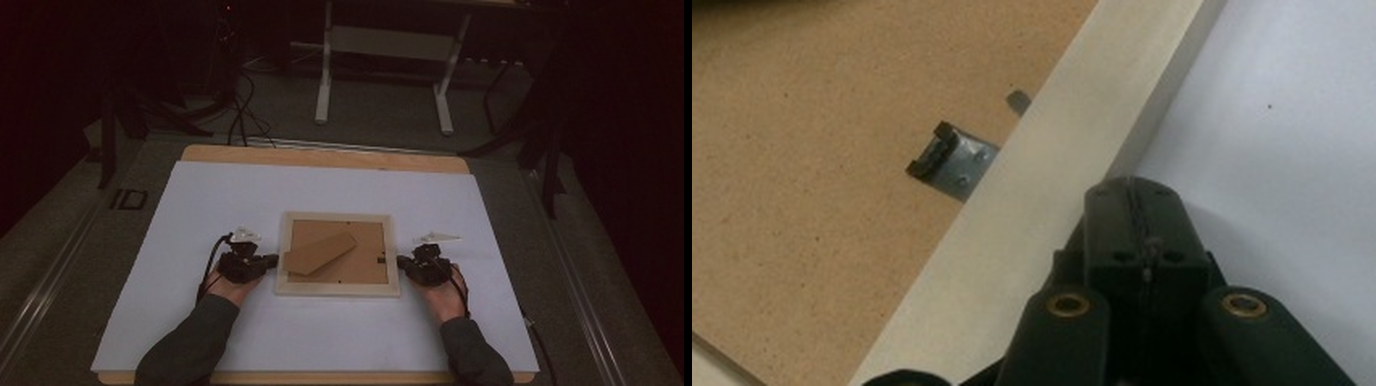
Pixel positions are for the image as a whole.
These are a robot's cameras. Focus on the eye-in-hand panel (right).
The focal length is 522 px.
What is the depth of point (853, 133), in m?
0.15
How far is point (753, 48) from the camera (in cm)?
17.7
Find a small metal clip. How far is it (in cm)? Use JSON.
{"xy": [954, 163], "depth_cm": 12.9}
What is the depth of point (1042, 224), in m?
0.10
